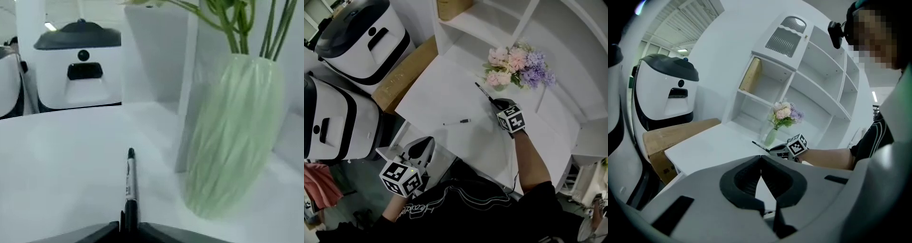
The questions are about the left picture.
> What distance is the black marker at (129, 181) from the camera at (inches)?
The camera is 5.8 in from the black marker at (129, 181).
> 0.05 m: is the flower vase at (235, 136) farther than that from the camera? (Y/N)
Y
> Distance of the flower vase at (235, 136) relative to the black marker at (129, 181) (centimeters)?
Looks like 10.8 cm.
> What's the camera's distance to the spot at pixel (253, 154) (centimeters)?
The camera is 9.0 cm from the spot at pixel (253, 154).
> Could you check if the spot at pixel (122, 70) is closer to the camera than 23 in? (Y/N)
Y
